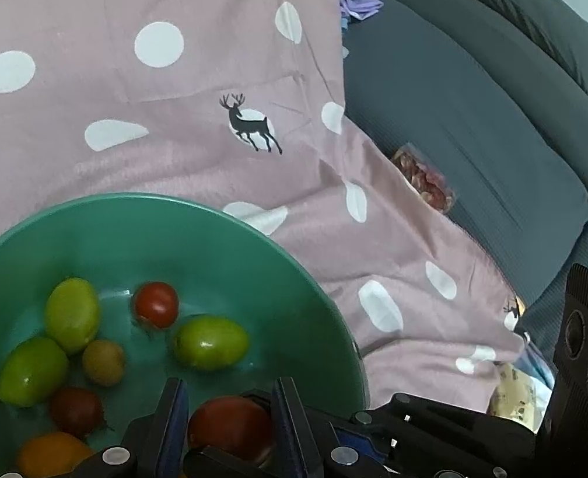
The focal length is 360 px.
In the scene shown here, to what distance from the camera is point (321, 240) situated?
0.398m

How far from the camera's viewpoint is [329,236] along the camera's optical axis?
415mm

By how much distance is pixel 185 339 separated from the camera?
0.648 ft

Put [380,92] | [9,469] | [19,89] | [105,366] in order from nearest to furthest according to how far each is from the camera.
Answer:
[9,469] < [105,366] < [19,89] < [380,92]

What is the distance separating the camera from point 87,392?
0.153 meters

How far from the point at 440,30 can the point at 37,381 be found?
35.40 inches

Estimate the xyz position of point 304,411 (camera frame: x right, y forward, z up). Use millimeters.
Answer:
(4, 93, -48)

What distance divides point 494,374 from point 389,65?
555 mm

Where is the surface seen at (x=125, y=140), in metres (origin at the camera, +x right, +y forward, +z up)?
(-0.164, 0.327, 0.105)

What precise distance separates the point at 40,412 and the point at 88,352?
4.6 cm

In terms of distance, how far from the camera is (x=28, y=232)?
5.65 inches

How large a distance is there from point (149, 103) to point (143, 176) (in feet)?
0.517

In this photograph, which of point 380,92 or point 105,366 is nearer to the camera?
point 105,366

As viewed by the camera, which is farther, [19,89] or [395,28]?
[395,28]

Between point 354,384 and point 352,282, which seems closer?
point 354,384

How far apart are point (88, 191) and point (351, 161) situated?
426 millimetres

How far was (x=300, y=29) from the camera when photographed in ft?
1.610

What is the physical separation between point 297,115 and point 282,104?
1.07 inches

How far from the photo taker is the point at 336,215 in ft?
1.448

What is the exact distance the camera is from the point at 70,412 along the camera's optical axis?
14.1 cm

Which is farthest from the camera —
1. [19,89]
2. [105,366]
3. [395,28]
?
[395,28]

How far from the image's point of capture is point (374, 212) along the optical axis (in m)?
0.537

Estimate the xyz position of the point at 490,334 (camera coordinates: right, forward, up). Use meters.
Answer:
(0.310, 0.483, -0.131)
